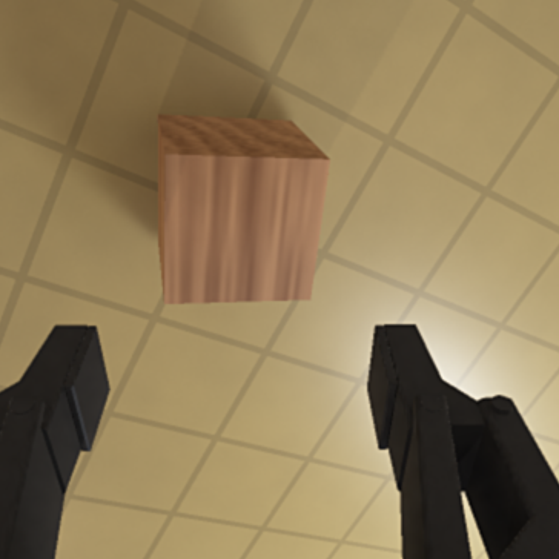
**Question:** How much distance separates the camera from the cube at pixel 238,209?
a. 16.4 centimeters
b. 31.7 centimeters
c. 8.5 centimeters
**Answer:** a. 16.4 centimeters

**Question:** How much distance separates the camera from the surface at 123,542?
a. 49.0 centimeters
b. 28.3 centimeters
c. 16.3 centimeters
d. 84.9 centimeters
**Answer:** b. 28.3 centimeters

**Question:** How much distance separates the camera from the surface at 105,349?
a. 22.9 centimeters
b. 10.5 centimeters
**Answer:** a. 22.9 centimeters

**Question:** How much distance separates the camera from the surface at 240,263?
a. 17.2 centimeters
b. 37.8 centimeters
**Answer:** a. 17.2 centimeters

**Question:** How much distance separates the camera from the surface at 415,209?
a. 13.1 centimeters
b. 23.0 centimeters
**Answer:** b. 23.0 centimeters

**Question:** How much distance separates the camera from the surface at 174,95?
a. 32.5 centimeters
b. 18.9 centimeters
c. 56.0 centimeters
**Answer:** b. 18.9 centimeters

